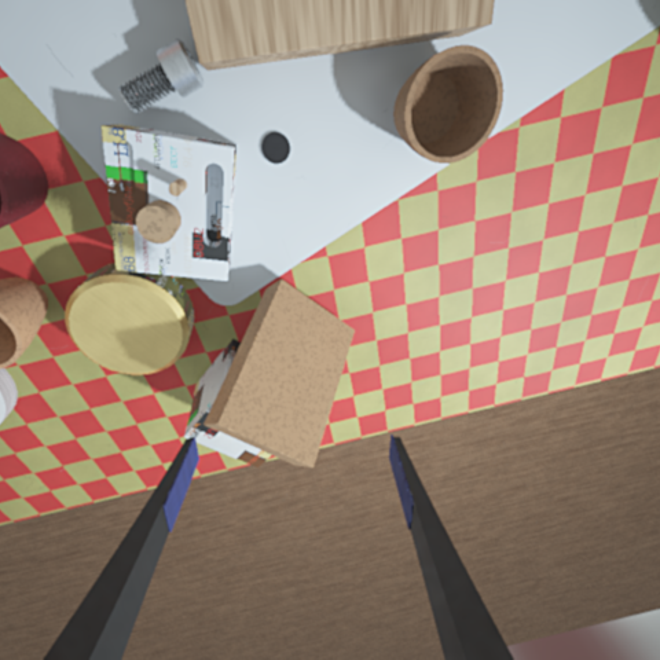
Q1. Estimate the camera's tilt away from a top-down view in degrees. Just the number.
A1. 32

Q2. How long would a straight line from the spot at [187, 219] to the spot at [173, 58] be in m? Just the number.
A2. 0.085

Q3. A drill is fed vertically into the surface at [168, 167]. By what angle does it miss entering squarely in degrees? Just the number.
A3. 0

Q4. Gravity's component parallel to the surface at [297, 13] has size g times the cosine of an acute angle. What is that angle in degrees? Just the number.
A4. 90

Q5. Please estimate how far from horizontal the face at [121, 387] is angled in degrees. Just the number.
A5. 0

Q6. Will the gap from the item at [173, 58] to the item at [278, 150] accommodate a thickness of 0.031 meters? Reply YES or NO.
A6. YES

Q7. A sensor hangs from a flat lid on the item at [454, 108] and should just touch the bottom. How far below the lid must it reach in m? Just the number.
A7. 0.037

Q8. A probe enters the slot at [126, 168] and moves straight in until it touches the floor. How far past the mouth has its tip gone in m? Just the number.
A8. 0.003

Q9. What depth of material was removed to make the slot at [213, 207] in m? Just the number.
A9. 0.011

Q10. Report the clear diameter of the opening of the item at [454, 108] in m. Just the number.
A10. 0.052

